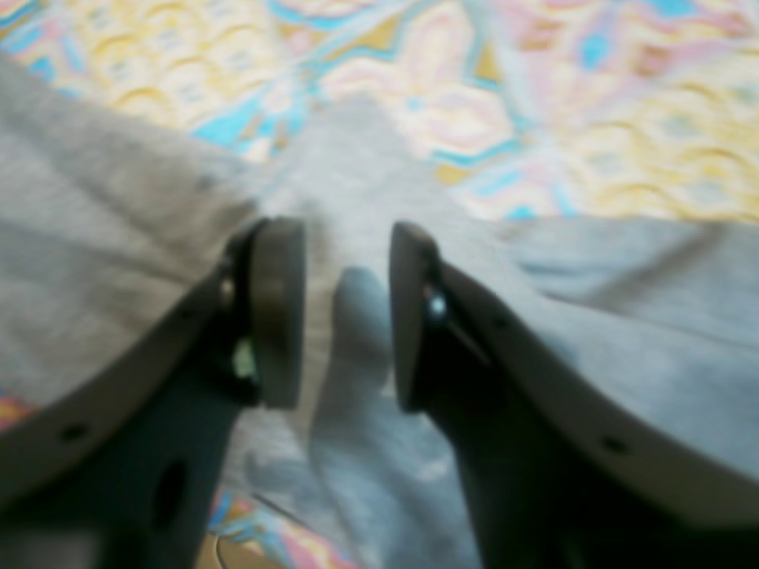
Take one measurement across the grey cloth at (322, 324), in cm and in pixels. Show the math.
Actual size ≈ 17.5 cm
Edge pixels: (271, 501), (384, 115)
Size in pixels = sqrt((384 - 271)^2 + (501 - 115)^2) = 402 px
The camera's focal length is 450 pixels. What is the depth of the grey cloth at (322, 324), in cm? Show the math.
Distance from the camera = focal length * actual size / size in pixels = 450 * 17.5 / 402 = 19.6 cm
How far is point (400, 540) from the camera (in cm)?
17.2
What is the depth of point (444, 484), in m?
0.172
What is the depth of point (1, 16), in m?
0.219
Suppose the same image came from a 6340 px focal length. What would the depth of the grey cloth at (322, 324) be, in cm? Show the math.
Distance from the camera = focal length * actual size / size in pixels = 6340 * 17.5 / 402 = 276.0 cm
